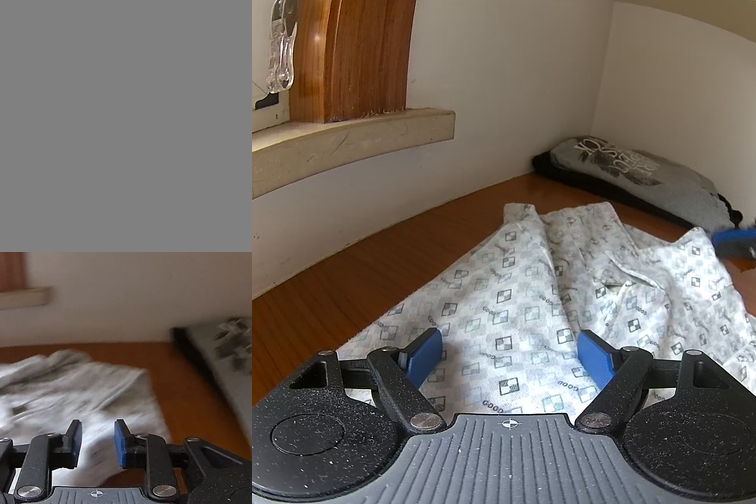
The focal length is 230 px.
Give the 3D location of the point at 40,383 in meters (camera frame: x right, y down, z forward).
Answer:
(-0.113, 0.008, 0.289)

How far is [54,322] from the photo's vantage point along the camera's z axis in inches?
16.06

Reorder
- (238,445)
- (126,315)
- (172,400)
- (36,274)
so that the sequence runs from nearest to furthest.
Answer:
(238,445)
(172,400)
(36,274)
(126,315)

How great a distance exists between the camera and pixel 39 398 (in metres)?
0.266

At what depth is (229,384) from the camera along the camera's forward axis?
0.268m

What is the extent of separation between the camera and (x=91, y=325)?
0.420 metres

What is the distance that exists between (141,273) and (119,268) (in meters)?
0.042

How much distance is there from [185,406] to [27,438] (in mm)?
183

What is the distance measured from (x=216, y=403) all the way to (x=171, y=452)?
214 millimetres

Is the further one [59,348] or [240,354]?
[59,348]

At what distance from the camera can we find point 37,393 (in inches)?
10.71

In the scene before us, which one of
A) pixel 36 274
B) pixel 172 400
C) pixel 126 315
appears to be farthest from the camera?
pixel 126 315

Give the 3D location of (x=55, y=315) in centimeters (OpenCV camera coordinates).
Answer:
(-13.0, -11.7, 40.1)

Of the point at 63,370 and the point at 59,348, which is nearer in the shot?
the point at 63,370

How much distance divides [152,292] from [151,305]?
26 millimetres

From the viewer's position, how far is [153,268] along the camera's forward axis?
37.7 centimetres

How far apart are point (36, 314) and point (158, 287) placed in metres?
0.234

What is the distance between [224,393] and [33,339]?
35.3cm

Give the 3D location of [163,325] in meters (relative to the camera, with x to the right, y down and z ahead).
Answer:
(0.074, -0.102, 0.433)

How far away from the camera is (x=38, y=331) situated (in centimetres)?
41.4

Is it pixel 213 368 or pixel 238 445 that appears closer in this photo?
pixel 238 445

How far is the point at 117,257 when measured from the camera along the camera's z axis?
0.360m

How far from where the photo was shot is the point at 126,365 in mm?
362
